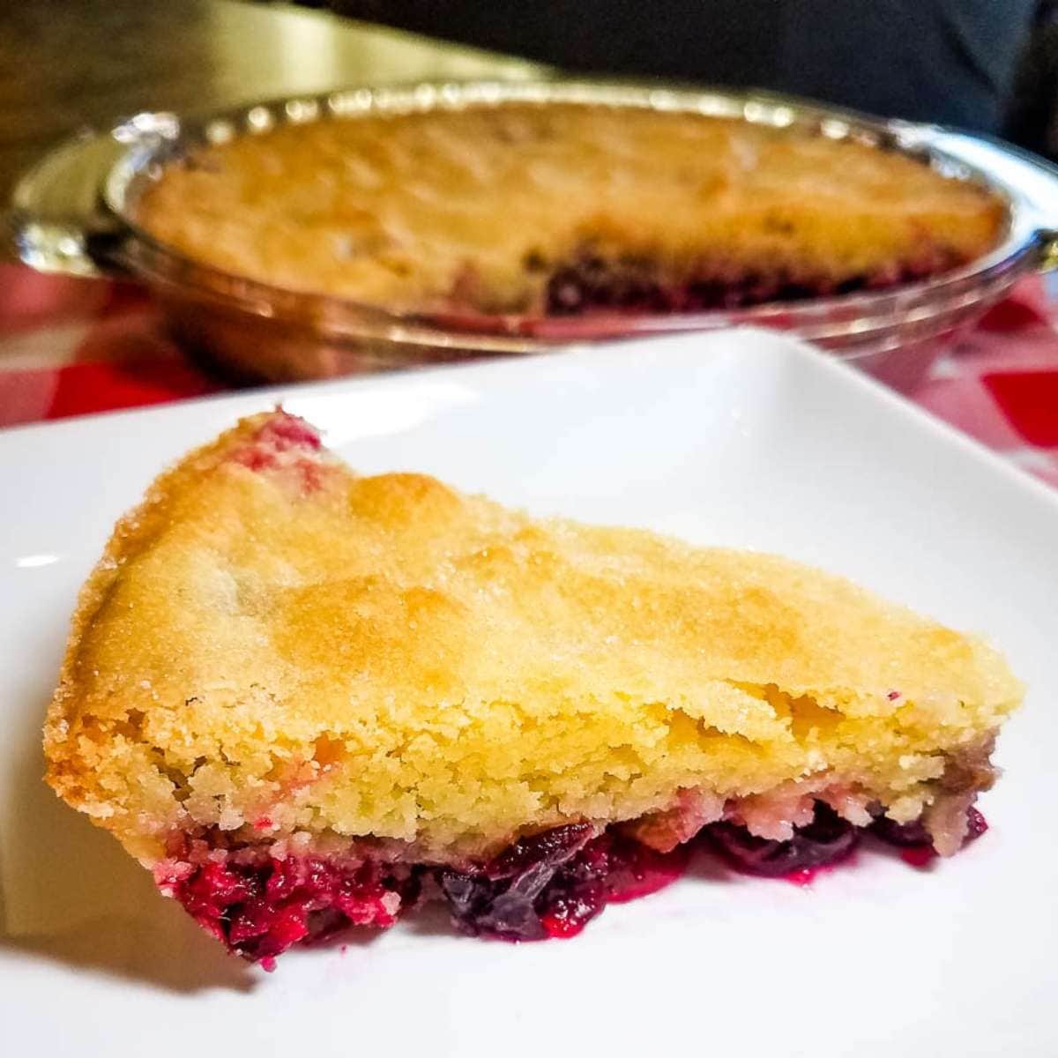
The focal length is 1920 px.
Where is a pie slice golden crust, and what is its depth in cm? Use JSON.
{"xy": [481, 700], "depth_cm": 21.5}
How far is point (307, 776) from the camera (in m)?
0.213
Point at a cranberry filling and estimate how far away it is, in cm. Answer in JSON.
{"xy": [495, 890], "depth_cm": 22.2}
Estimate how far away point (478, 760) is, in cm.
21.9
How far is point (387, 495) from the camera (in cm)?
24.7
